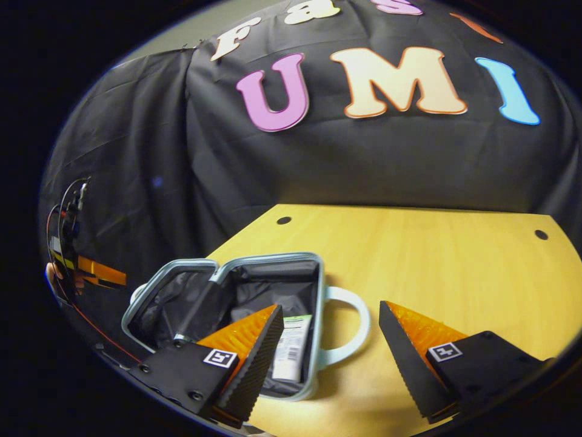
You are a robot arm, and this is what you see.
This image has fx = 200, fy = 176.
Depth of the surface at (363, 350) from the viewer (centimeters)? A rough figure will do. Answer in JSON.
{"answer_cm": 22}
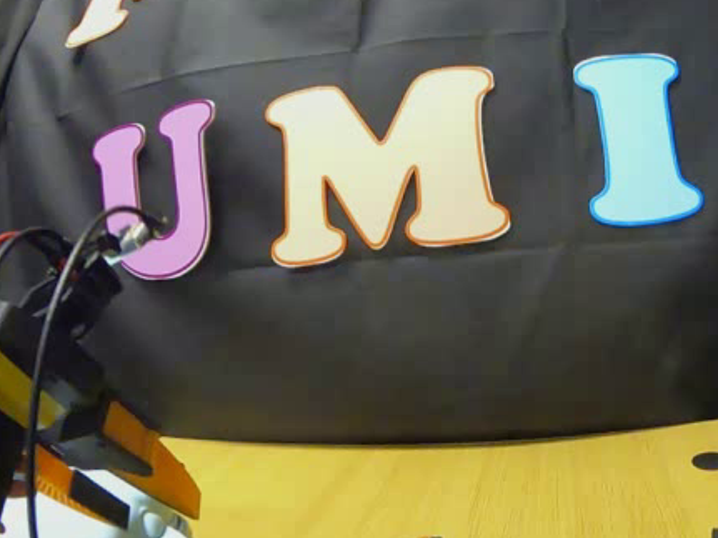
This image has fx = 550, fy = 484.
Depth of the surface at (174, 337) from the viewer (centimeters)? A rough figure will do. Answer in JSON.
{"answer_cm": 95}
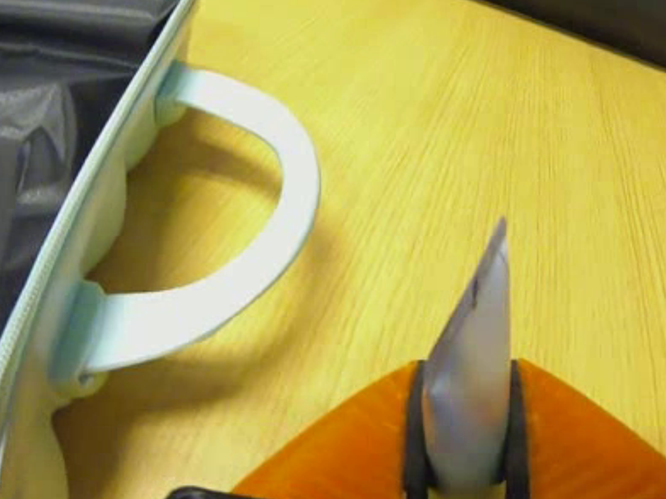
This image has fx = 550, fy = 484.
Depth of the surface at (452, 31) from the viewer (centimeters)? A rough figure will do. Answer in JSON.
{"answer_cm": 44}
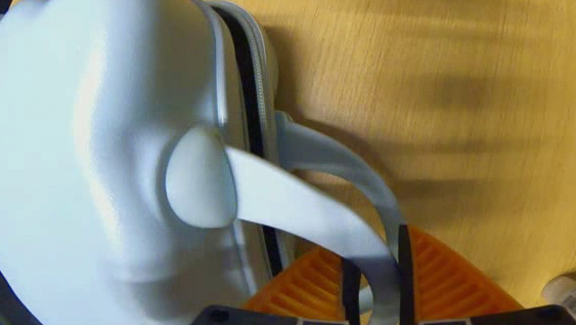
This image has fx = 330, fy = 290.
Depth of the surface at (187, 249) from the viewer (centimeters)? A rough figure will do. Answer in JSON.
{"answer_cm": 10}
